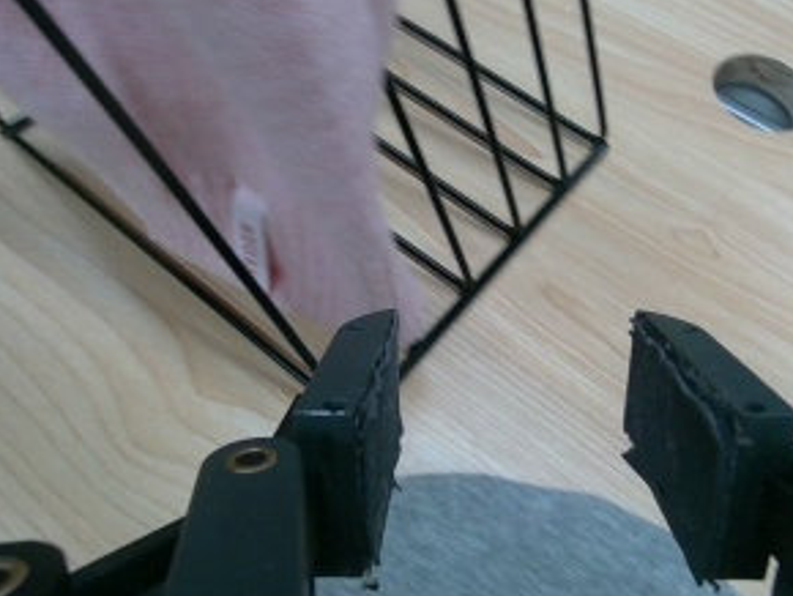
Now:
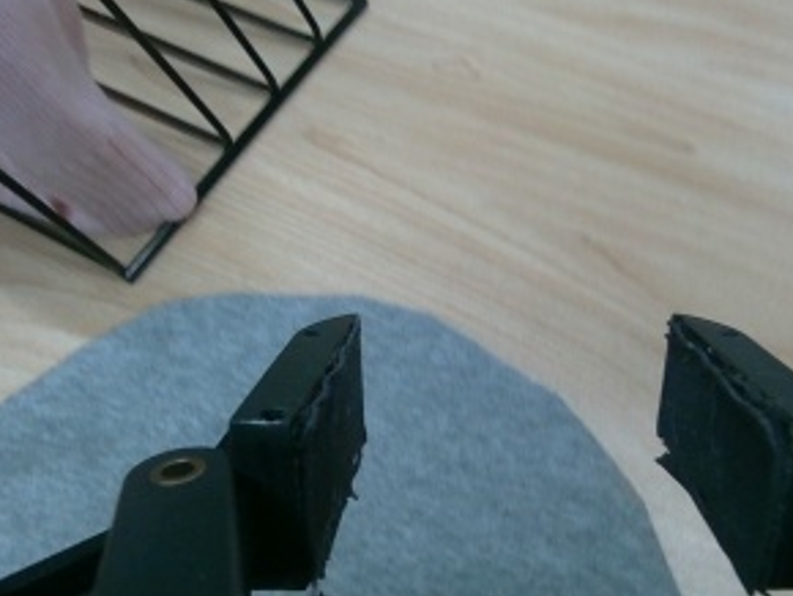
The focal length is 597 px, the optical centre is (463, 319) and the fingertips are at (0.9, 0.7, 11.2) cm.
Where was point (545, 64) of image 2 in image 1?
[785, 254]
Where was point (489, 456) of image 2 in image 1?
out of view
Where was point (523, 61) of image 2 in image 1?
[763, 246]
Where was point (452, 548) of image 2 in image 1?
out of view
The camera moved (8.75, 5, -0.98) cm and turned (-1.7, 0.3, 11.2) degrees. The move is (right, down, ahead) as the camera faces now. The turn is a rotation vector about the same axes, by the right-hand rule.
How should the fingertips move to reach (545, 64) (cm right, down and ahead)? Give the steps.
In image 1: (785, 254)
Lens distortion: small
Corrected for the turn = (785, 254) rotated by (1.7, -0.3, -11.2) degrees = (762, 175)
Parallax in x = 762 - 545 = 217 px
Pixels from centre = 762 - 463 = 299 px
Depth = (focal length × move right - pixels from centre × move ahead) / parallax = (597 × 8.75 - 299 × (-0.98)) / 217 = (5223.75 - (-293.02)) / 217 = 5516.77 / 217 = 25.4 cm
Right of the camera = (x - centre x) × depth / focal length = (545 - 463) × 25.4 / 597 = 3.5 cm
Down from the camera = (y - centre y) × depth / focal length = (64 - 319) × 25.4 / 597 = -10.8 cm
Offset = (right, down, depth) - fingertips = (3.5, -10.8, 25.4) - (0.9, 0.7, 11.2) = (2.6, -11.5, 14.2) cm
Would closing now pinch that exact spot? no
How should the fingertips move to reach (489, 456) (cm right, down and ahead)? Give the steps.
In image 1: out of view, so can't triangulate
Depth by eye ≈ 17.7 cm
Right of the camera = (x - centre x) × depth / focal length = (489 - 463) × 17.7 / 597 = 0.8 cm
Down from the camera = (y - centre y) × depth / focal length = (456 - 319) × 17.7 / 597 = 4.1 cm
Offset = (right, down, depth) - fingertips = (0.8, 4.1, 17.7) - (0.9, 0.7, 11.2) = (-0.1, 3.4, 6.5) cm
Would closing now pinch that exact spot? no
